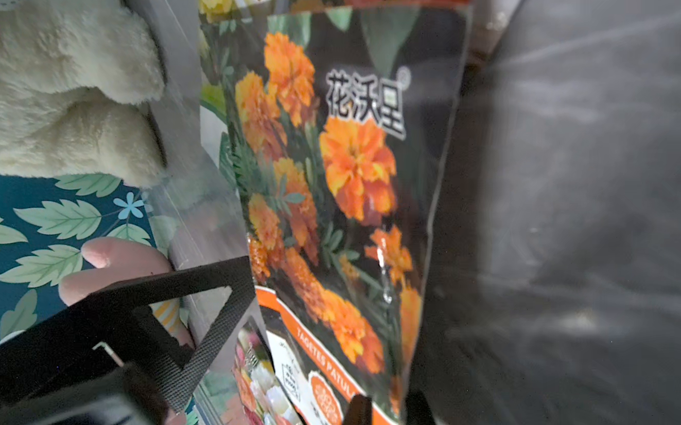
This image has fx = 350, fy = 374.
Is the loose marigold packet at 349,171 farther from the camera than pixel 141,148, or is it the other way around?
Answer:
Pixel 141,148.
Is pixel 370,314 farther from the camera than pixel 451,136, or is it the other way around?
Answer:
Pixel 370,314.
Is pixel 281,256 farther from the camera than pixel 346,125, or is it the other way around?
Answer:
Pixel 281,256.
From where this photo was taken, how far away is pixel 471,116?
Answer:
~6 centimetres.
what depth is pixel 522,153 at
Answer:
~6 centimetres.
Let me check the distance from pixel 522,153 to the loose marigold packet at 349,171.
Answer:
~4 centimetres.
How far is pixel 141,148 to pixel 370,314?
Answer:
~22 centimetres.
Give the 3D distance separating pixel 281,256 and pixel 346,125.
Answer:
~7 centimetres.
